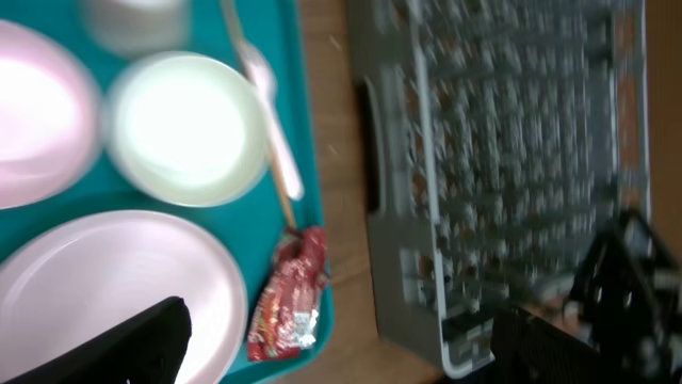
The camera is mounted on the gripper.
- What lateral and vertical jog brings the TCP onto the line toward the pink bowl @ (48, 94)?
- The in-plane displacement between the gripper axis and the pink bowl amounts to 0.218 metres to the left and 0.026 metres up.
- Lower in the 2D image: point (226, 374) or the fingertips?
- In the 2D image, point (226, 374) appears lower than the fingertips.
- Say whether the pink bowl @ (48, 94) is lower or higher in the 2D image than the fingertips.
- In the 2D image, the pink bowl @ (48, 94) appears higher than the fingertips.
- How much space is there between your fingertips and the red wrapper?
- Measured from the fingertips, the red wrapper is 0.265 metres away.
